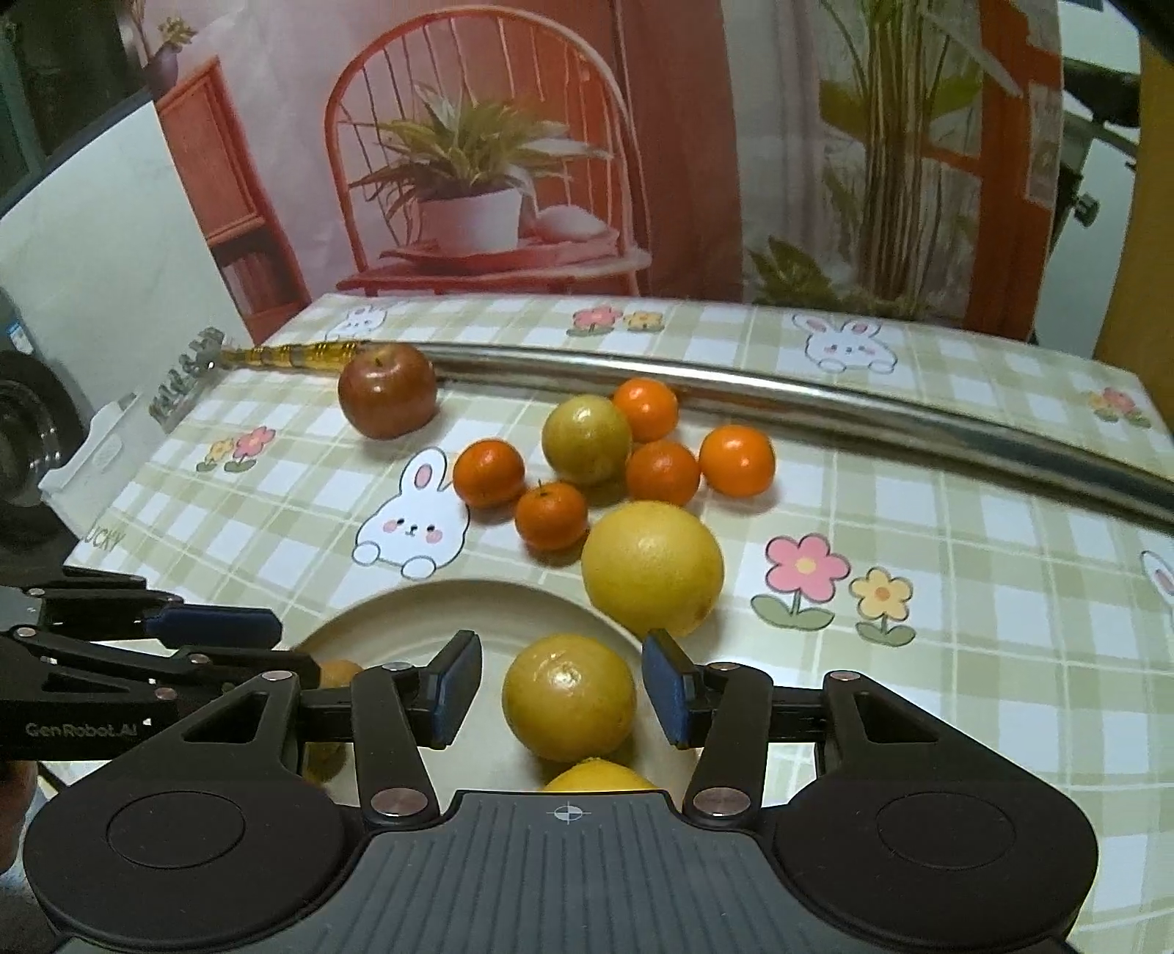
### Find a yellow-green fruit and give the pixel.
(568, 698)

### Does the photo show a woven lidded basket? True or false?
False

### Locate any large yellow citrus with one point.
(653, 567)

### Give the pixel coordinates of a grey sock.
Not found

### Point to the plate.
(454, 608)

